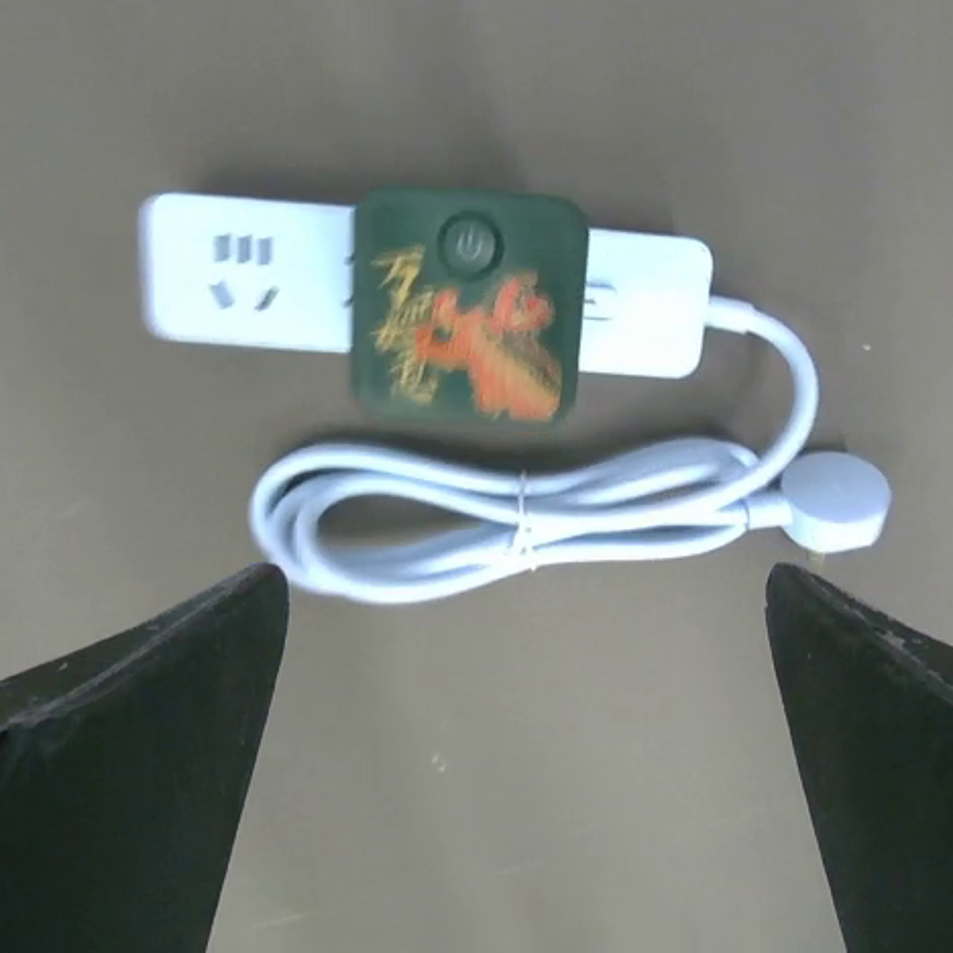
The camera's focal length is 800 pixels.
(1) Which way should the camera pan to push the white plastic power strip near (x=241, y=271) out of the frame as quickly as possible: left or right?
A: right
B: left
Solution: A
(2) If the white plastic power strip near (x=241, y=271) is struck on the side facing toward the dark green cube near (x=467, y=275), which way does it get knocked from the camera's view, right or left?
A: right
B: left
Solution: B
